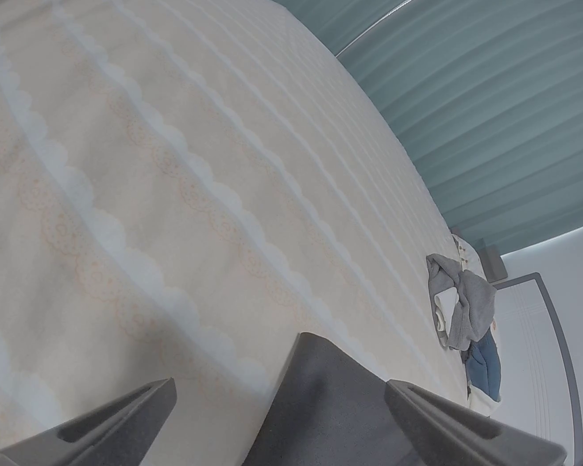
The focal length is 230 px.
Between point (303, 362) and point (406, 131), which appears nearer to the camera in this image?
point (303, 362)

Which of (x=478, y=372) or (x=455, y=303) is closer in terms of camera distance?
(x=455, y=303)

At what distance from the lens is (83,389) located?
58 millimetres

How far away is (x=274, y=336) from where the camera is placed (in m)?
0.139

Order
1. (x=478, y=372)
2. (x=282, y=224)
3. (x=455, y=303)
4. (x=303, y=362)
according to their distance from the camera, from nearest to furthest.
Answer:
1. (x=303, y=362)
2. (x=282, y=224)
3. (x=455, y=303)
4. (x=478, y=372)

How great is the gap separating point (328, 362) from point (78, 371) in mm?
144

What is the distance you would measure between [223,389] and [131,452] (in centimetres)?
6.4

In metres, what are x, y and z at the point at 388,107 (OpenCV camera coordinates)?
(0.572, -0.765, 1.269)

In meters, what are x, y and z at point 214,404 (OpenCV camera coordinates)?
(-0.040, 0.087, 0.093)

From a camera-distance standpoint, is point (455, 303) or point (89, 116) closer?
point (89, 116)

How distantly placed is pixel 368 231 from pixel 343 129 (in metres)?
0.227

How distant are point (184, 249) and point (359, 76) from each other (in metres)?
1.533

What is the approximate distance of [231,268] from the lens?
5.47 inches

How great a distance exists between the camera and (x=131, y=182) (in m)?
0.116

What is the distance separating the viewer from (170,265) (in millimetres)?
113

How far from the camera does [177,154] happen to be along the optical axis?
147 millimetres

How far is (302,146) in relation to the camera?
273 mm

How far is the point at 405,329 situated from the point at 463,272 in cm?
31.0

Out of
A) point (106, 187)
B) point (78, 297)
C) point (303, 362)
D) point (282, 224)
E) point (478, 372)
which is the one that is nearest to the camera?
point (78, 297)

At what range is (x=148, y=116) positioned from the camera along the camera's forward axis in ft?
0.463

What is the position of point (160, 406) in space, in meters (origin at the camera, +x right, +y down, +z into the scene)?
(-0.051, 0.065, 0.064)

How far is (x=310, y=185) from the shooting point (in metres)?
0.245

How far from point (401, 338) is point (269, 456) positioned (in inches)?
9.21
